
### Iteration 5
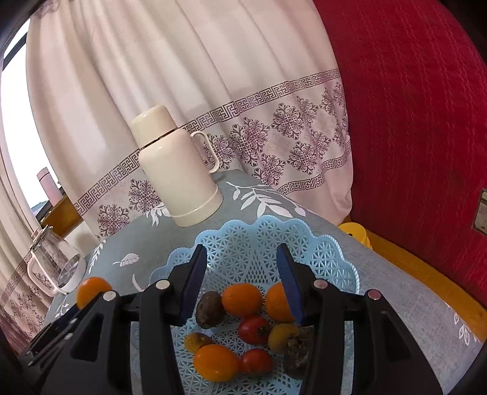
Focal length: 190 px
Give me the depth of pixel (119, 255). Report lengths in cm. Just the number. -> 37.8
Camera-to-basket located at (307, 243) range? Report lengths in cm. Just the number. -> 17.2
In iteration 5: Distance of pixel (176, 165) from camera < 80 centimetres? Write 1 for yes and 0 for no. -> 1
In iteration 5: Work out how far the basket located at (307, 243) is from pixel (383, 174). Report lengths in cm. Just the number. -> 86.0

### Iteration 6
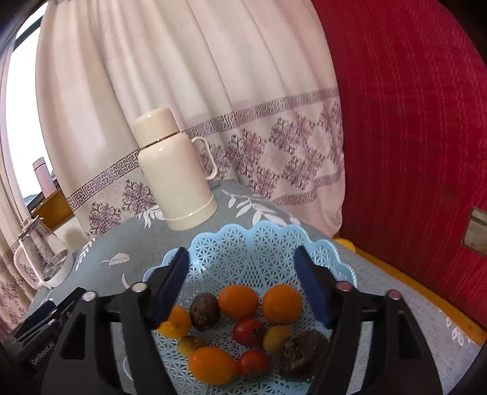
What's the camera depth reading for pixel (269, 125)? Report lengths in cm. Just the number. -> 66.3
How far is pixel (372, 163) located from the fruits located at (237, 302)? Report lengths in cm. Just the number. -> 92.3
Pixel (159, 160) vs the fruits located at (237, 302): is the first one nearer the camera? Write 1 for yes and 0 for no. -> 0
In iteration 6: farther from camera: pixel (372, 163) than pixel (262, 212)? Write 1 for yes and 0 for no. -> 1
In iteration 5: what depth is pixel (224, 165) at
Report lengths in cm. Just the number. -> 64.8
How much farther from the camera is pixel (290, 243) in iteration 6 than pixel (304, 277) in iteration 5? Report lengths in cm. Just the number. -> 10.7
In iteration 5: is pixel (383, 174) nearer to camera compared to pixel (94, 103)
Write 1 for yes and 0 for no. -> 0
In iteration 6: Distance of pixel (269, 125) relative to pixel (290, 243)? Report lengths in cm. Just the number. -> 57.8
